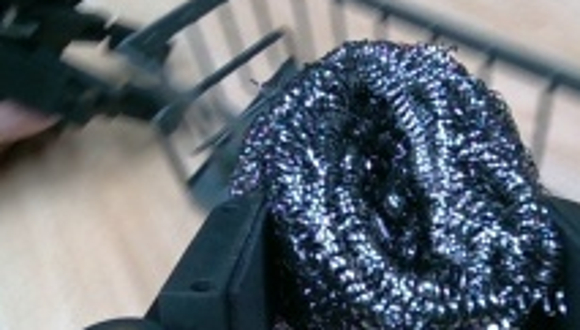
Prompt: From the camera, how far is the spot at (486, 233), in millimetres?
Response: Looks like 86 mm.

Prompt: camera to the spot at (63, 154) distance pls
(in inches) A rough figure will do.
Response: It's roughly 15 in from the lens.

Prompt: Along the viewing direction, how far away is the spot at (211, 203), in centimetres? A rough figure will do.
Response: That's 32 cm.

